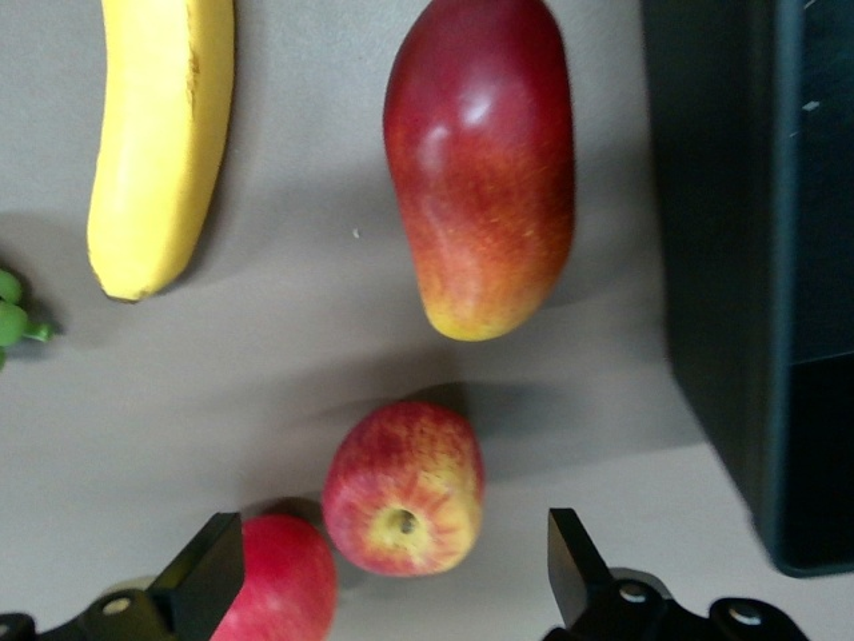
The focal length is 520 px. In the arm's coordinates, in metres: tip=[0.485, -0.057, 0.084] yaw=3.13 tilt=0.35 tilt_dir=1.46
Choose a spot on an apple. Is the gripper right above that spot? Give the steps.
Apple: pixel (403, 490)
Where the gripper would land: (412, 409)
Error right in the picture ≈ -0.002 m
Error up in the picture ≈ -0.016 m
Picture right, in the arm's axes = (cos(yaw), sin(yaw)) = (cos(3.13), sin(3.13)) = (-1.000, 0.012)
Picture up, in the arm's axes = (-sin(yaw), cos(yaw)) = (-0.012, -1.000)
Move = error right * picture right + error up * picture up = -0.002 * (-1.000, 0.012) + (-0.016) * (-0.012, -1.000) = (0.002, 0.016) m
Target = tip + move = (0.485, -0.057) + (0.002, 0.016) = (0.487, -0.041) m
Distance to move = sqrt(0.002^2 + 0.016^2) = 0.016 m
Lined up (within 0.02 m)? 0.016 < 0.02, so yes
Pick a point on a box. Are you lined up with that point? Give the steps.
Box: pixel (761, 267)
Where the gripper would land: (412, 409)
Error right in the picture ≈ 0.095 m
Error up in the picture ≈ 0.083 m
Picture right, in the arm's axes = (cos(yaw), sin(yaw)) = (cos(3.13), sin(3.13)) = (-1.000, 0.012)
Picture up, in the arm's axes = (-sin(yaw), cos(yaw)) = (-0.012, -1.000)
Move = error right * picture right + error up * picture up = 0.095 * (-1.000, 0.012) + 0.083 * (-0.012, -1.000) = (-0.096, -0.082) m
Target = tip + move = (0.485, -0.057) + (-0.096, -0.082) = (0.389, -0.139) m
Distance to move = sqrt((-0.096)^2 + (-0.082)^2) = 0.126 m
Lined up (within 0.02 m)? 0.126 >= 0.02, so no
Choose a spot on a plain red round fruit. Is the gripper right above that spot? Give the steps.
Plain red round fruit: pixel (274, 588)
Where the gripper would land: (412, 409)
Error right in the picture ≈ -0.065 m
Error up in the picture ≈ -0.084 m
Picture right, in the arm's axes = (cos(yaw), sin(yaw)) = (cos(3.13), sin(3.13)) = (-1.000, 0.012)
Picture up, in the arm's axes = (-sin(yaw), cos(yaw)) = (-0.012, -1.000)
Move = error right * picture right + error up * picture up = -0.065 * (-1.000, 0.012) + (-0.084) * (-0.012, -1.000) = (0.066, 0.083) m
Target = tip + move = (0.485, -0.057) + (0.066, 0.083) = (0.551, 0.026) m
Distance to move = sqrt(0.066^2 + 0.083^2) = 0.106 m
Lined up (within 0.02 m)? 0.106 >= 0.02, so no
